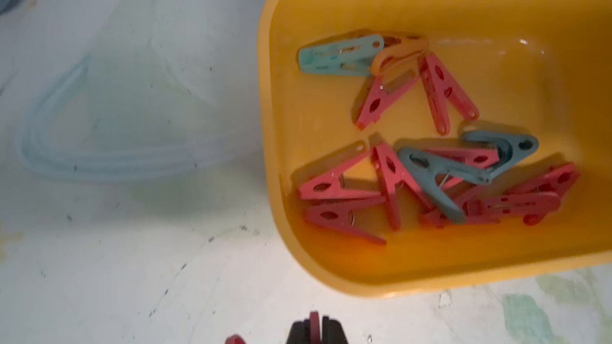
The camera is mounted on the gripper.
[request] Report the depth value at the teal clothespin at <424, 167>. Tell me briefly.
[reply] Around 19.9 centimetres.
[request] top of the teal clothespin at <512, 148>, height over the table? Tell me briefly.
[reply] Its top is 1.6 centimetres up.
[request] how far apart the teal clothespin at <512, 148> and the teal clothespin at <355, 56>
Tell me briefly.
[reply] Best guess: 12.9 centimetres.
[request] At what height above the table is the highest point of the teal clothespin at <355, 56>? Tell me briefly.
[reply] Its top is 2.5 centimetres up.
